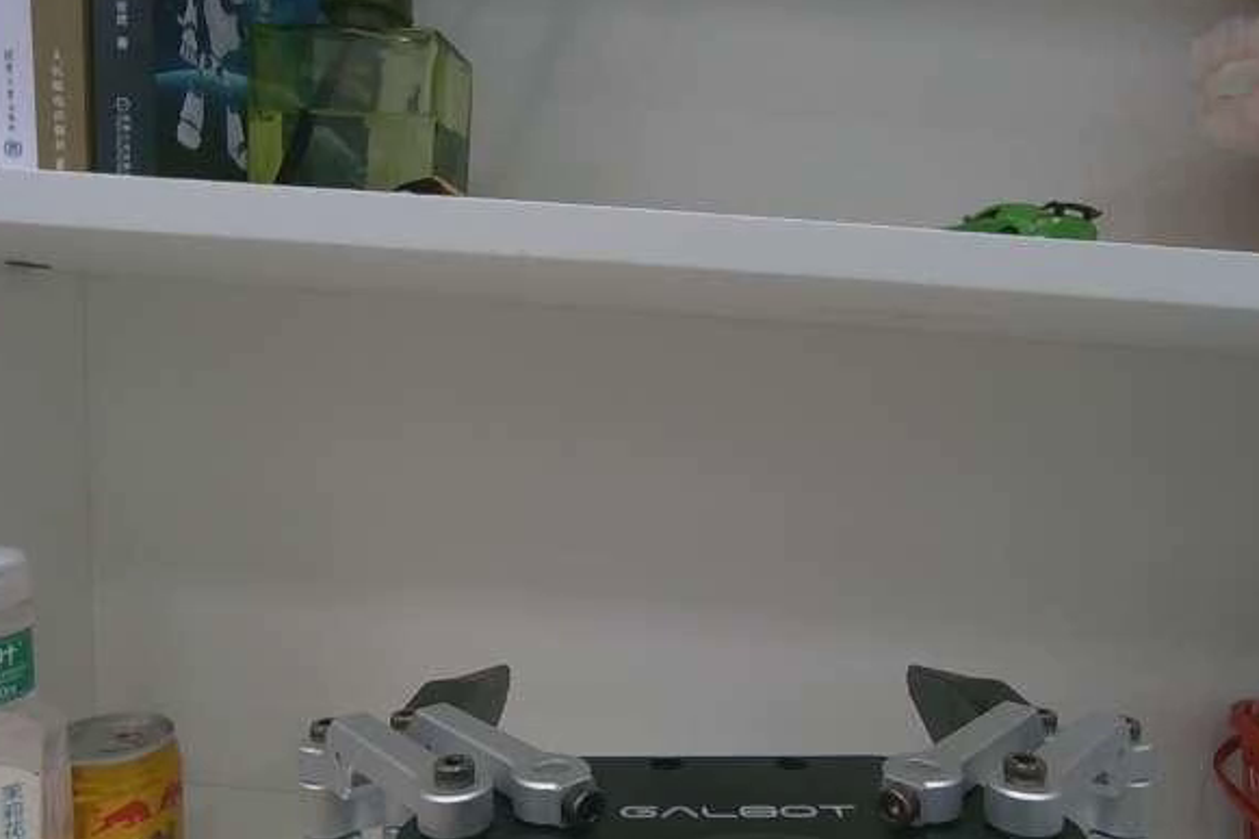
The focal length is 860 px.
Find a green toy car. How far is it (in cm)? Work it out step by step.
Position in the image: (1028, 217)
Edges: (972, 213), (1098, 222)
Size in pixels = √((1098 − 972)² + (222 − 213)²) = 126 px
True size ≈ 4.7 cm
Depth = focal length × true size ÷ size in pixels = 860 × 4.7 ÷ 126 = 32.1 cm
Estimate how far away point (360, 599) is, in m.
0.545
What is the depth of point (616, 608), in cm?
54.2
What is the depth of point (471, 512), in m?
0.535
